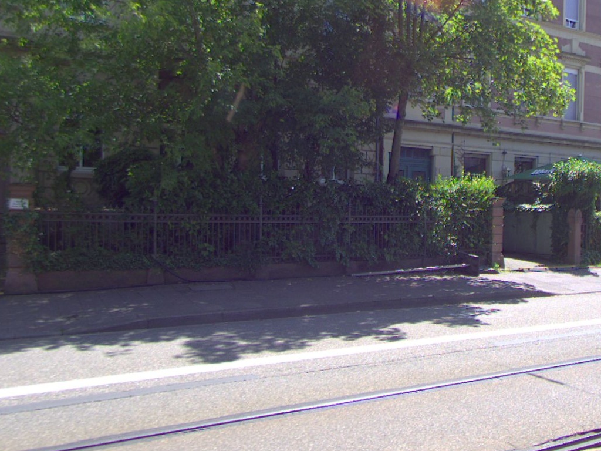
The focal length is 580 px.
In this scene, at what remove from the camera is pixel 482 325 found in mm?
7657

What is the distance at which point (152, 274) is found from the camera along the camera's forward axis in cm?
1049

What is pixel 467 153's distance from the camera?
21197mm

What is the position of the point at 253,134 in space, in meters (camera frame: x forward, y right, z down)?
(11.78, -0.92, -1.78)

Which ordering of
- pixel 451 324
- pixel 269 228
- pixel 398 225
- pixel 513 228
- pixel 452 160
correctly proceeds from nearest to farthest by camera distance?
pixel 451 324, pixel 269 228, pixel 398 225, pixel 513 228, pixel 452 160

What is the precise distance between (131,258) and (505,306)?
6.44 metres

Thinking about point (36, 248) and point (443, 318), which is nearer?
point (443, 318)

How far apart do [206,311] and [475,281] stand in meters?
5.82

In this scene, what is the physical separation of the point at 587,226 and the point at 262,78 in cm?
992

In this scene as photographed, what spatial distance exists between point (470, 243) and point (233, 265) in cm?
604

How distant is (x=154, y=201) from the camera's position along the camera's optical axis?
417 inches

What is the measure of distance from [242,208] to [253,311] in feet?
10.5

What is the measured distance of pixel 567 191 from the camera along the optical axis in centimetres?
1554

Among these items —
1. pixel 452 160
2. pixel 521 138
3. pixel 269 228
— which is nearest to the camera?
pixel 269 228

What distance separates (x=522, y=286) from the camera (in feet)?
37.0

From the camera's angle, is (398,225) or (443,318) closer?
(443,318)

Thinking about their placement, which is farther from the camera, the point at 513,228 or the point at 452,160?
the point at 452,160

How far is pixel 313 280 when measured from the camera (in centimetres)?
1140

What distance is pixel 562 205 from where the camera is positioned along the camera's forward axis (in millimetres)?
15470

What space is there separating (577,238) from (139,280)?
37.8ft

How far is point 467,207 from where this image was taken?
1347cm

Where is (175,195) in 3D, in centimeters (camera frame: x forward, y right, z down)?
(1070, -222, -52)

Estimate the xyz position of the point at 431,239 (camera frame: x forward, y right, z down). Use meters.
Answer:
(12.96, 3.00, 0.32)
